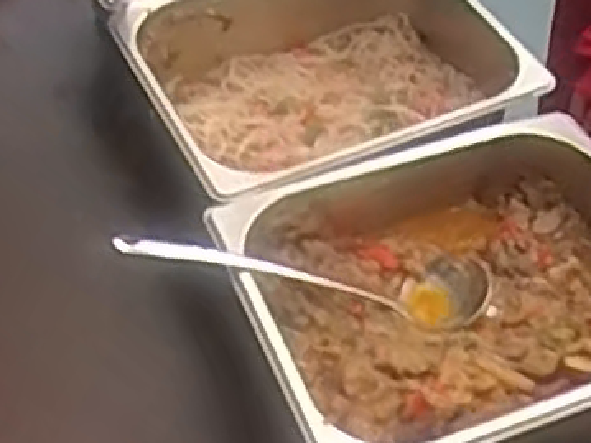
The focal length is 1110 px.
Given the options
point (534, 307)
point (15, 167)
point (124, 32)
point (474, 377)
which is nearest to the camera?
point (474, 377)

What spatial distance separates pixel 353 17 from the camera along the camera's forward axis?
44.68 inches

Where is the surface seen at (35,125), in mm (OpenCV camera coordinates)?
(-286, -105, 1238)

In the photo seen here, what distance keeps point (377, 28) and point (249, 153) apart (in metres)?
0.23

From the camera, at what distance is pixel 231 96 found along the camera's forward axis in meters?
1.06

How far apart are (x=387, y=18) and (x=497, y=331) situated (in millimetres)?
419

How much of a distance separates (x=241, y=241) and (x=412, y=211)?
0.569ft

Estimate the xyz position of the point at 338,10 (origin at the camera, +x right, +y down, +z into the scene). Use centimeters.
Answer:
(4.4, -21.5, 113.0)

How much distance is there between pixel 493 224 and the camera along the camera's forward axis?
923 millimetres

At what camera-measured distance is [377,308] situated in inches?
34.02

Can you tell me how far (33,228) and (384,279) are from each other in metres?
0.50

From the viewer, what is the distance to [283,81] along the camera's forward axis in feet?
3.57

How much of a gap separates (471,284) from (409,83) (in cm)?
26.5

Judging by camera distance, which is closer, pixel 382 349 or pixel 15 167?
pixel 382 349

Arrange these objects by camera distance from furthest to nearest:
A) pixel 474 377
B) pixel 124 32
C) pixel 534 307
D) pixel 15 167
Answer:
pixel 15 167
pixel 124 32
pixel 534 307
pixel 474 377

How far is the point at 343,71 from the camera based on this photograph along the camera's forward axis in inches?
43.52

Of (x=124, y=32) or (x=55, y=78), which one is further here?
(x=55, y=78)

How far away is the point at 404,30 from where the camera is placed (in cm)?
112.8

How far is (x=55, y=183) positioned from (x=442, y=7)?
1.553ft

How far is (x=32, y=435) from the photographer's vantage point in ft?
2.98

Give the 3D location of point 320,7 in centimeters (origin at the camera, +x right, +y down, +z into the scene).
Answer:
(2.5, -21.7, 112.3)

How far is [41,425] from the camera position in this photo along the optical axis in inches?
36.00

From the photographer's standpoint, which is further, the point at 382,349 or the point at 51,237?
the point at 51,237
